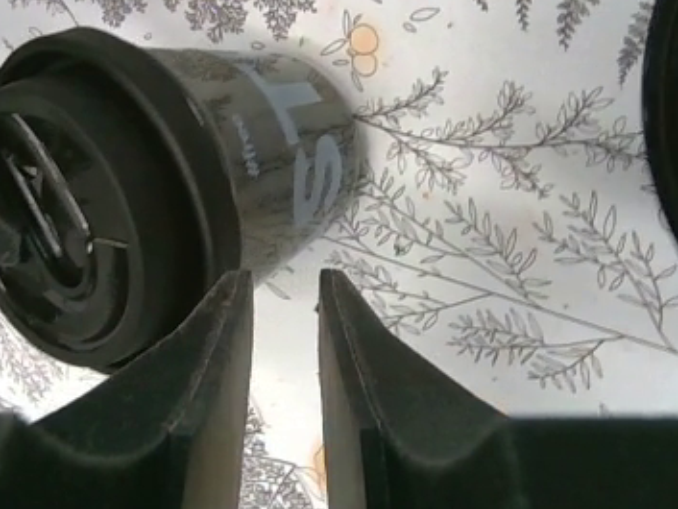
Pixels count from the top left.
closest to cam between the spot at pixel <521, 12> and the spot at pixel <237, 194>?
The spot at pixel <237, 194>.
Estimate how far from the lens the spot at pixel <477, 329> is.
0.251 m.
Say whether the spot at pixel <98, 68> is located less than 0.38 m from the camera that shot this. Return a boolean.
True
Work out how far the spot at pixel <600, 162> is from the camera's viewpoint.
0.215 m.
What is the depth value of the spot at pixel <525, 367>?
0.247 m.
